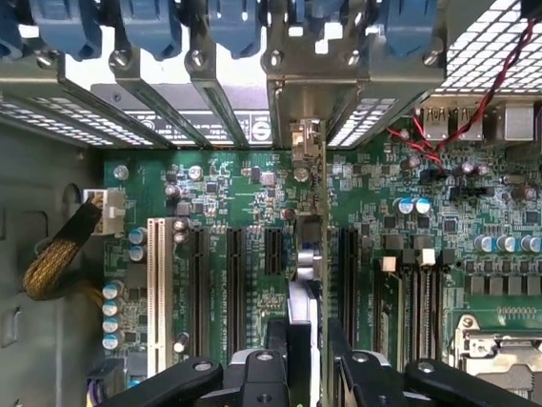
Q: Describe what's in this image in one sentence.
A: A black gripper reaches into an open metal computer case over a green circuit board with several expansion slots, with blue plastic clips along the top edge and a braided cable bundle plugged in on the left.
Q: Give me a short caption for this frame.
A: Gripper working inside an open computer case
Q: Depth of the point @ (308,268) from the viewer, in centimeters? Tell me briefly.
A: It's roughly 16.0 cm from the lens.
